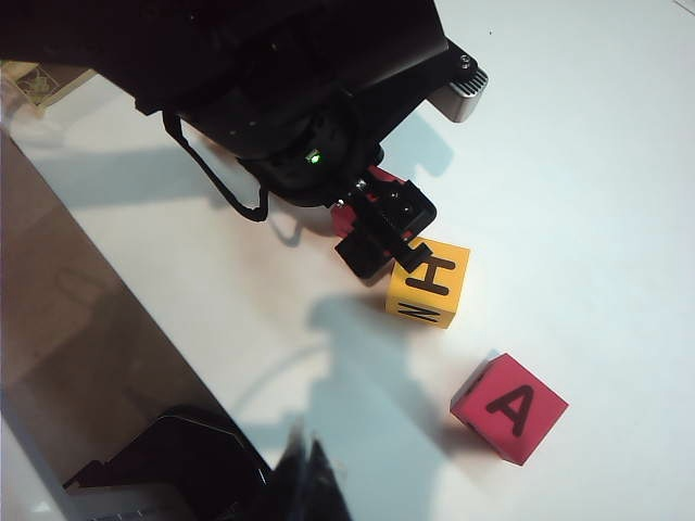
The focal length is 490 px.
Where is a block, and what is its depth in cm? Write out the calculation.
Position in the image: (510, 407)
Endpoints: (484, 437), (536, 378)
Apparent span = √((536 - 484)² + (437 - 378)²) = 79 px
True span ≈ 5.2 cm
Depth = focal length × true span / apparent span = 490 × 5.2 / 79 = 32.3 cm
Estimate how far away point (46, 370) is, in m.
1.155
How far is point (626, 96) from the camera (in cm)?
44.1
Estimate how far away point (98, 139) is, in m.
0.460
